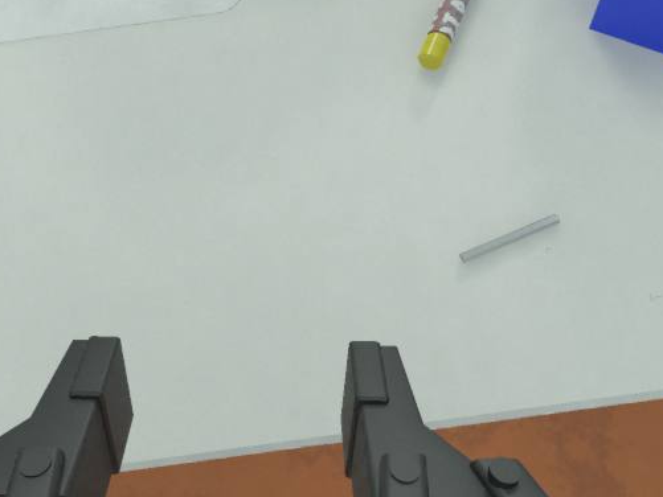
Input: From point (289,8), how far is point (485,448)? Report lengths in centimetres.
Output: Roughly 72.1 cm in a straight line.
Input: Could you estimate how far point (155,321) is from the camera? Report lengths in centimetres.
Output: The depth is 21.0 cm.
Input: What is the Euclidean distance between point (0,187) and point (58,230)? Report lengths in centimetres.
Output: It comes to 3.4 cm.
Input: So how far away from us is point (58,230) in this picture? Report lengths in centimetres.
Output: The depth is 22.5 cm.
Input: Would you say point (485,448) lies more than 40 cm from where the camera is?
Output: yep
Input: i need the depth for point (0,187)
Report lengths in centimetres.
Output: I'd say 23.5 cm.
Input: depth of point (289,8)
Report lengths in centimetres.
Output: Around 23.7 cm.
Input: Now find how far point (155,321) is from point (328,212). Report lengths in centimetres.
Output: Best guess: 6.9 cm.
